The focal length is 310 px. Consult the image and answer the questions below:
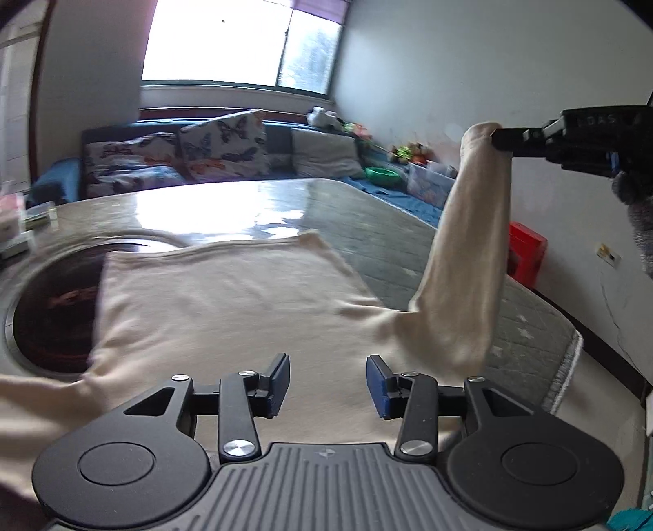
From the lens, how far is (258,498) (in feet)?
0.15

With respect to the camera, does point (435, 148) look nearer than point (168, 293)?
No

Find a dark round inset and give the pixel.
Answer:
[53,311]

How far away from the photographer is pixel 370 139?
2.65 meters

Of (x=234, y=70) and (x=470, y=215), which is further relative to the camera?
(x=234, y=70)

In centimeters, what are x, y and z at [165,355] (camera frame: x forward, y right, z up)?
(20.7, -12.7, -5.2)

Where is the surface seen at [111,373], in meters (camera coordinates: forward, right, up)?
(0.172, -0.157, -0.061)

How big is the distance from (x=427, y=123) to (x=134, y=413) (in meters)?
2.65

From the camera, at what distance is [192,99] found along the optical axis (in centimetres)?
208.0

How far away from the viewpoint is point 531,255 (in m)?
1.47

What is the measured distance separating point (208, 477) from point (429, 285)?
241mm

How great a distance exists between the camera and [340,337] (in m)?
0.27

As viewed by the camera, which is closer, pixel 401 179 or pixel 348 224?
pixel 348 224

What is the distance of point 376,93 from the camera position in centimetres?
245.2

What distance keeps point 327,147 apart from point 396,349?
2.28 metres

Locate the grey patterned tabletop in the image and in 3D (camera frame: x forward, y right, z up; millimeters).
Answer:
(367, 217), at (579, 77, 139)

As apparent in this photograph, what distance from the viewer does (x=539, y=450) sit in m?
0.05

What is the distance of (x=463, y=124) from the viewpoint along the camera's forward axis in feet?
6.24

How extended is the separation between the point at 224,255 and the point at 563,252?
207.0 centimetres
